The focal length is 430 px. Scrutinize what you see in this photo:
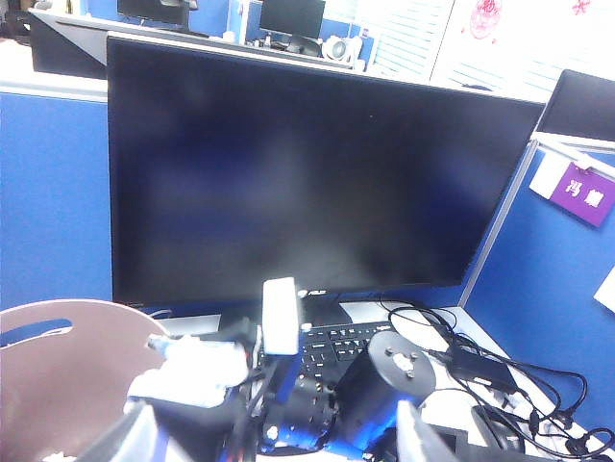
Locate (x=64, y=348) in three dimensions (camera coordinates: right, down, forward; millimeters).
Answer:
(-261, 121, 456)

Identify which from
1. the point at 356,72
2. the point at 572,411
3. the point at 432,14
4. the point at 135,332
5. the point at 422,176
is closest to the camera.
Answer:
the point at 135,332

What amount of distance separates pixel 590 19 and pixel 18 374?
2.826m

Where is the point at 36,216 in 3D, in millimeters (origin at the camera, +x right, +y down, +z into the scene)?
(-408, -24, 643)

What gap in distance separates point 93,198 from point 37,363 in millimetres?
286

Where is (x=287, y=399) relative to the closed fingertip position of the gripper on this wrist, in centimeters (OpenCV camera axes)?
(-1.2, 9.0, 23.8)

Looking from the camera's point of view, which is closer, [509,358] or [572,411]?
[572,411]

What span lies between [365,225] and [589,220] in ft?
1.529

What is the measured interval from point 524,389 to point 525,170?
462 millimetres

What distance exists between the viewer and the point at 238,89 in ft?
1.707

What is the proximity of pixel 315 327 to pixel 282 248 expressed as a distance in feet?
0.733

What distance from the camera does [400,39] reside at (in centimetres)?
364.6

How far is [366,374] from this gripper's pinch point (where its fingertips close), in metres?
0.243

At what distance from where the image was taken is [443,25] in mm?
3207

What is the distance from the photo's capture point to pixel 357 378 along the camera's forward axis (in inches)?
13.14

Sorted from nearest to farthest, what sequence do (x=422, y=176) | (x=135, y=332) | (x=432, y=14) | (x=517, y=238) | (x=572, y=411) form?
(x=135, y=332)
(x=422, y=176)
(x=572, y=411)
(x=517, y=238)
(x=432, y=14)

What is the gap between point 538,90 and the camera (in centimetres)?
255.6

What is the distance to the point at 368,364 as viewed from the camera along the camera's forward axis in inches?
12.71

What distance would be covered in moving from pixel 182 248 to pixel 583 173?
759mm

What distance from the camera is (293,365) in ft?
1.035

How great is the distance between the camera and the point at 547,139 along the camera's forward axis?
3.098 feet

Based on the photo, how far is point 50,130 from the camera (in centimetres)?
59.5

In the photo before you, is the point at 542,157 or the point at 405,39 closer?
the point at 542,157

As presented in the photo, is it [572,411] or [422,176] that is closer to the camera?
[422,176]

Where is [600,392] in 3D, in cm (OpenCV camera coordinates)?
(53.2, 29.9, 81.7)

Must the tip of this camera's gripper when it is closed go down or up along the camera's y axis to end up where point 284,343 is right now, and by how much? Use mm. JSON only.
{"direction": "down", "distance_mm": 38}

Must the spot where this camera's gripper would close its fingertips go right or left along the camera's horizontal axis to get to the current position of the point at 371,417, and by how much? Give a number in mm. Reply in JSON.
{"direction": "right", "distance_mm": 51}
